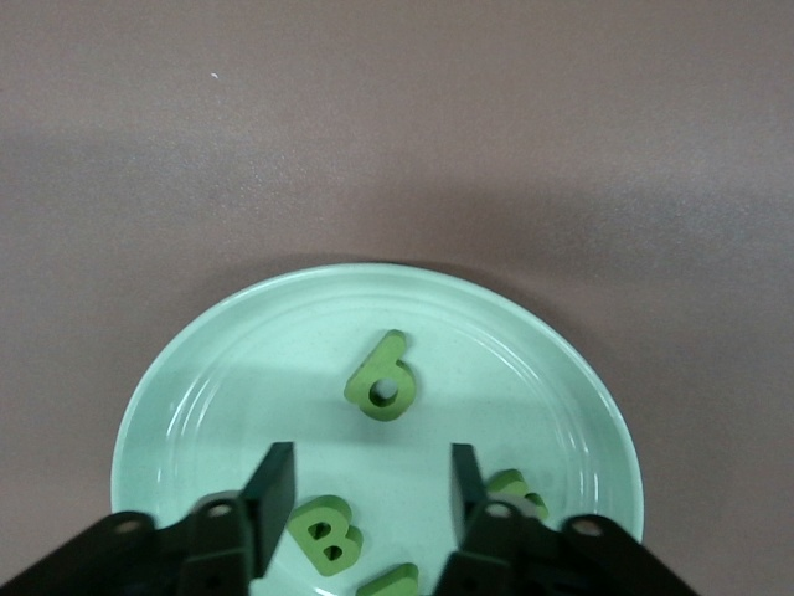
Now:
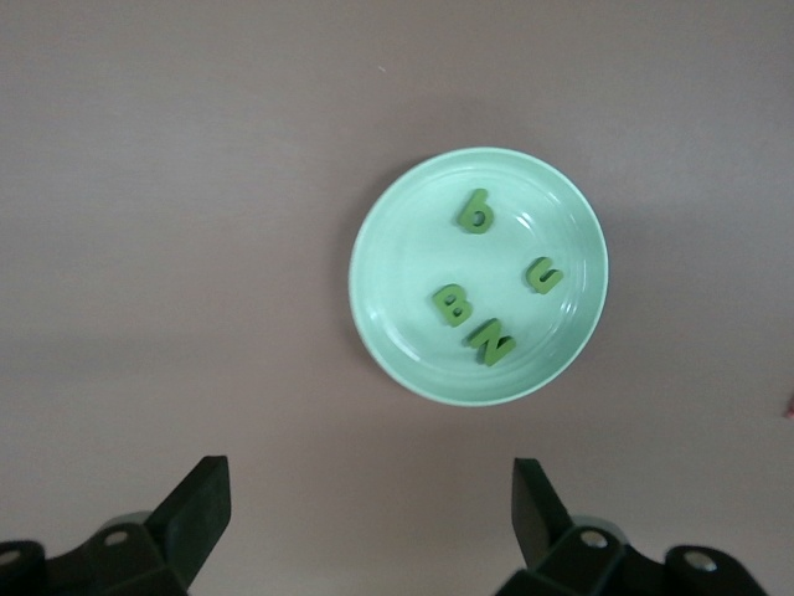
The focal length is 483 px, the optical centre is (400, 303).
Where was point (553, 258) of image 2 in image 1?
[535, 474]
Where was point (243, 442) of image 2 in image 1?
out of view
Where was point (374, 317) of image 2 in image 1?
hidden
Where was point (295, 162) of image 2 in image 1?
[46, 243]
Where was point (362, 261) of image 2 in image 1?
[145, 450]
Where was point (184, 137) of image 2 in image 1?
out of view
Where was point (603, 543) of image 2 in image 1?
on the gripper
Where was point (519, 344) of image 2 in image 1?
out of view
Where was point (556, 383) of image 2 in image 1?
out of view
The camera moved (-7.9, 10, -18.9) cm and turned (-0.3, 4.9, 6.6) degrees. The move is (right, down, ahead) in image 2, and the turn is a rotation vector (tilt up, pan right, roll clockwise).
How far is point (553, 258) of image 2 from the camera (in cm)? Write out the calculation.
In image 1: (535, 474)
Lens distortion: small
Without the rotation = (535, 474) rotated by (0.3, -4.9, -6.6) degrees = (509, 454)
Disparity in y = 454 − 258 = 196 px
Pixels from centre = 454 − 303 = 151 px
Depth = (focal length × move down − pixels from centre × move ahead) / disparity = (483 × 10 − 151 × (-18.9)) / 196 = (4830 − (-2853.9)) / 196 = 7683.9 / 196 = 39.2 cm
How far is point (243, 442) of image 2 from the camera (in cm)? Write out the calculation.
In image 1: out of view, so can't triangulate
Depth by eye ≈ 41.0 cm
